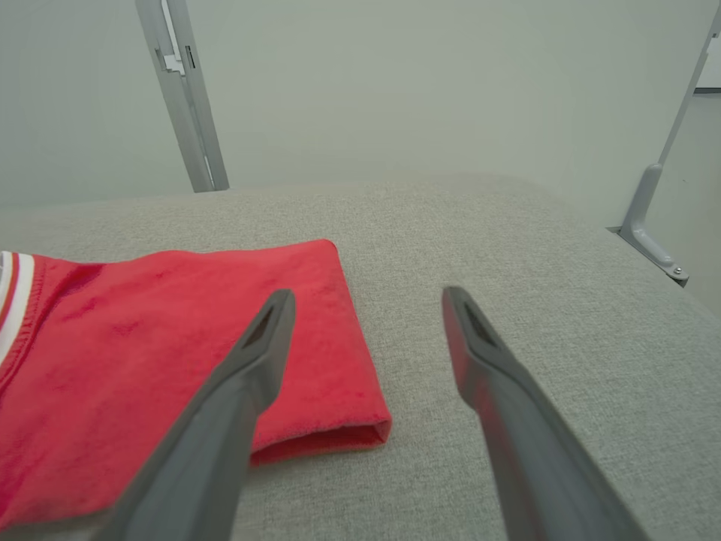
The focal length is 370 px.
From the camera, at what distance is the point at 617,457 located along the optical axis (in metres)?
0.180

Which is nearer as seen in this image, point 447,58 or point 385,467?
point 385,467

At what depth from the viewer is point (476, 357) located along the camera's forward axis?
0.083 metres

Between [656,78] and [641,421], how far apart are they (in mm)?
837

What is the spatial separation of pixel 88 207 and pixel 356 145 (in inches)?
19.16

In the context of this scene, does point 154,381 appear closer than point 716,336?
Yes

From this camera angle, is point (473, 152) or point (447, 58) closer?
point (447, 58)

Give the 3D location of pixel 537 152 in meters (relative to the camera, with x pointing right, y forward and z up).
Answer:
(0.381, 0.801, 0.255)

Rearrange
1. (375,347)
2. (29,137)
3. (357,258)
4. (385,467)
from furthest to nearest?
(29,137) → (357,258) → (375,347) → (385,467)

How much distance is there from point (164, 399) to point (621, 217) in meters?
1.070

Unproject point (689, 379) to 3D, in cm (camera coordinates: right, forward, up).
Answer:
(19.3, 21.5, -6.4)

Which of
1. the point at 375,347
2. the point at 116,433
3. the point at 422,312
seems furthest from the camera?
the point at 422,312

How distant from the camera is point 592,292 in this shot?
0.916 feet

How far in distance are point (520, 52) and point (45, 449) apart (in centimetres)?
84.0

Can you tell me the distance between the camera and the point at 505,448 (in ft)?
0.227

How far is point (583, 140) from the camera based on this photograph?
2.606 ft

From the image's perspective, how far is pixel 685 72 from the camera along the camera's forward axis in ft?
2.380

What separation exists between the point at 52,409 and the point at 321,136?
2.168 ft

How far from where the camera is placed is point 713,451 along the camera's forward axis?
0.180 metres

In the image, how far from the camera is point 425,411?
199 mm

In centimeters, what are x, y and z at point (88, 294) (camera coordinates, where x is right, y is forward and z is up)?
(-15.8, 21.0, -1.4)

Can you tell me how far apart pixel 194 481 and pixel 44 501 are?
14.1 cm

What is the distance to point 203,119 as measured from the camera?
693 mm
